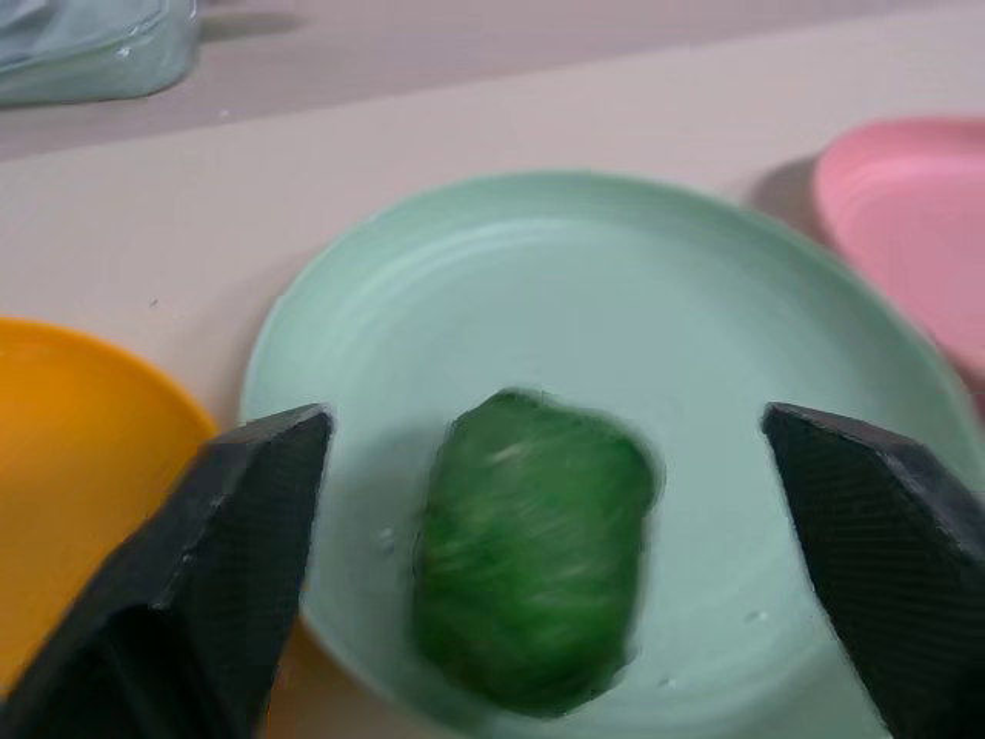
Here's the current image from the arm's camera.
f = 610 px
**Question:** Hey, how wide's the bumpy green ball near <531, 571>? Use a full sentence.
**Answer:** The bumpy green ball near <531, 571> has a width of 41 millimetres.

